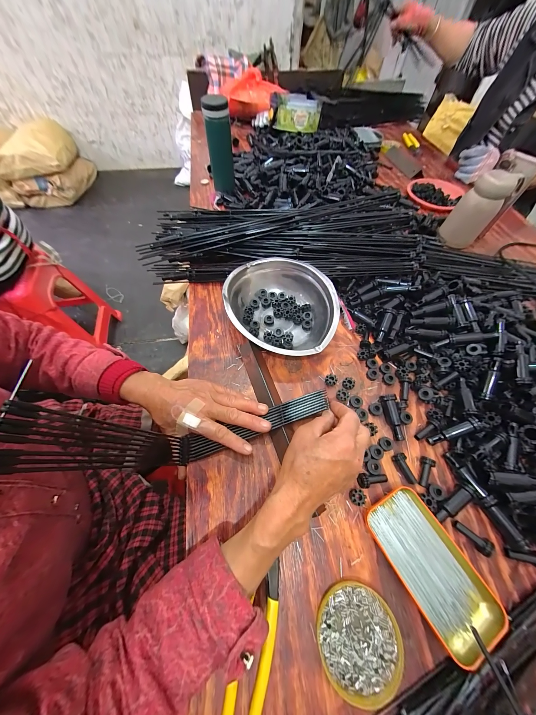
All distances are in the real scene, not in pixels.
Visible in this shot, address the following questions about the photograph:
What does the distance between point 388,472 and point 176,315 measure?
1230mm

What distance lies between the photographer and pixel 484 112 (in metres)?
0.86

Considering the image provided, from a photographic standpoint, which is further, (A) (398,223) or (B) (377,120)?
(B) (377,120)

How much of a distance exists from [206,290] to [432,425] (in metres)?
0.47

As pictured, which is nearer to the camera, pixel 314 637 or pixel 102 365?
pixel 314 637

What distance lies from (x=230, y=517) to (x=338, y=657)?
0.17 metres

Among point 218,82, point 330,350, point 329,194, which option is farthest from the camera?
point 218,82

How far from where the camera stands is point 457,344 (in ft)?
1.26

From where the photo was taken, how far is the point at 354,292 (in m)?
0.46

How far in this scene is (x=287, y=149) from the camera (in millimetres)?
707

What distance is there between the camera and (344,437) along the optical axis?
0.25 meters

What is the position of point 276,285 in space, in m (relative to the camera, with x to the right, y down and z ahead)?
(0.018, -0.145, 0.452)

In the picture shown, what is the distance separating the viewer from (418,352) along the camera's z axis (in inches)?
15.34

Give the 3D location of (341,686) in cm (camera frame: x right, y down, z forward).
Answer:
(7.1, 31.6, 21.7)

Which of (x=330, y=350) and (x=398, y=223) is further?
(x=398, y=223)

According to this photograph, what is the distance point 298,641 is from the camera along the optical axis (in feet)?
0.77

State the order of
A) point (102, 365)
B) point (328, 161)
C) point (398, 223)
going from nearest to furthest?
point (102, 365)
point (398, 223)
point (328, 161)

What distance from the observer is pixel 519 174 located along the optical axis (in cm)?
45.9

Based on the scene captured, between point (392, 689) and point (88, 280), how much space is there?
2147mm

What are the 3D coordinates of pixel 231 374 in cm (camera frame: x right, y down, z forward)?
(-6.1, 2.9, 37.9)

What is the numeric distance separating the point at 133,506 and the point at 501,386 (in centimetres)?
63.1

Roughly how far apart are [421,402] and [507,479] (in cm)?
12.5

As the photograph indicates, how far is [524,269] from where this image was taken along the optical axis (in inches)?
20.84
